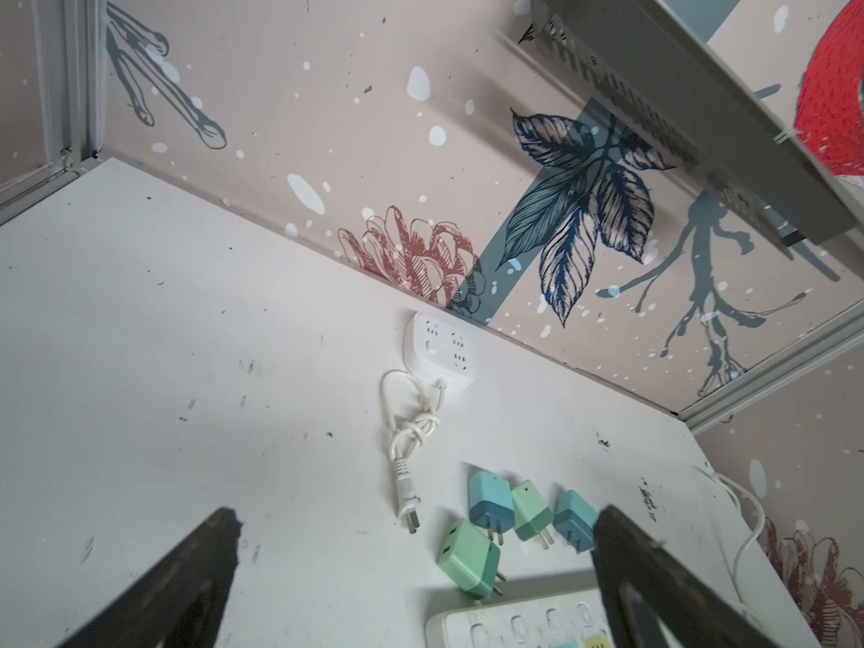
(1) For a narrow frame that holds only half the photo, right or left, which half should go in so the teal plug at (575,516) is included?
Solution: Right
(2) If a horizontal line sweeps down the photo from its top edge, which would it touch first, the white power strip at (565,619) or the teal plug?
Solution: The teal plug
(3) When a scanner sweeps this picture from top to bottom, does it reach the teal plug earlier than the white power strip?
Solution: Yes
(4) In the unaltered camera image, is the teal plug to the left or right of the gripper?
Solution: Right
